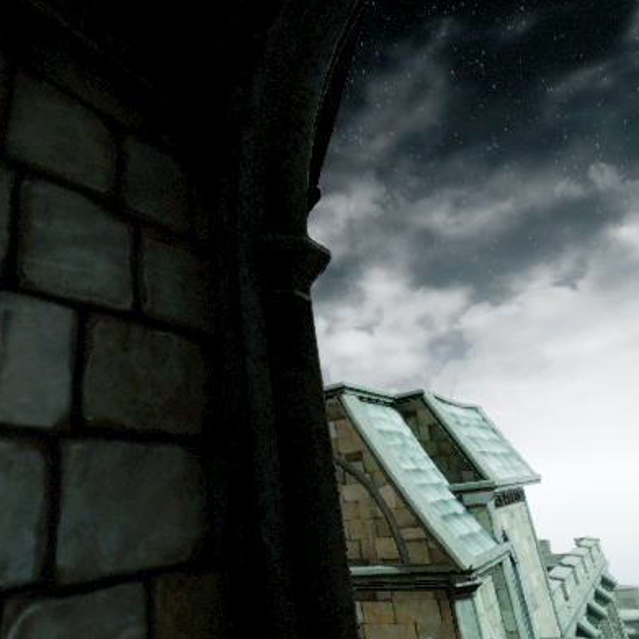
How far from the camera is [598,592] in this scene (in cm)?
2619

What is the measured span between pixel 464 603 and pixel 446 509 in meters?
2.26

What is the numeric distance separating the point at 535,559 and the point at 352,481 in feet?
29.5

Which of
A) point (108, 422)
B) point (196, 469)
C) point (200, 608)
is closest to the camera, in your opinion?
point (108, 422)

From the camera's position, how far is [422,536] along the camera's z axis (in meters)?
12.9

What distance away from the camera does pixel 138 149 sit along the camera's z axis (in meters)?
1.53

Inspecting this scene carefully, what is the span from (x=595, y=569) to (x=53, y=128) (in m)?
34.4

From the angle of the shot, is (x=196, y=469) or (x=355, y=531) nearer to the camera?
(x=196, y=469)

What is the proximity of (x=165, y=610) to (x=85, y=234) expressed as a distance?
35.8 inches

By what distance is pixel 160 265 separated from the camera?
1.49m

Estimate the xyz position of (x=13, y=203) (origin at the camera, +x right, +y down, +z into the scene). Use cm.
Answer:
(-70, -27, 112)

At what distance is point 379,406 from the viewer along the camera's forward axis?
1615cm

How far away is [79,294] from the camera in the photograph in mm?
1214

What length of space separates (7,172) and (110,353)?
487 mm

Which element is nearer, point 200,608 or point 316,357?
point 200,608

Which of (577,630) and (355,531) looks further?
(577,630)

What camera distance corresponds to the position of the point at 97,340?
1225 millimetres

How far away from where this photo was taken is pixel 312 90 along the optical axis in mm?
1950

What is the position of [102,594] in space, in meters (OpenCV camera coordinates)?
(-0.45, 0.56, 1.09)

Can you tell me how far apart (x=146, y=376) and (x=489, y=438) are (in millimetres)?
19527

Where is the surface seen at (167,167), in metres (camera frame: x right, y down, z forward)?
(-0.50, -0.50, 1.64)

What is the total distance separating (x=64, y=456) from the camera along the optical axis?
109 cm

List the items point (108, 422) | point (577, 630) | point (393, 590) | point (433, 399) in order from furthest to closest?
point (577, 630)
point (433, 399)
point (393, 590)
point (108, 422)
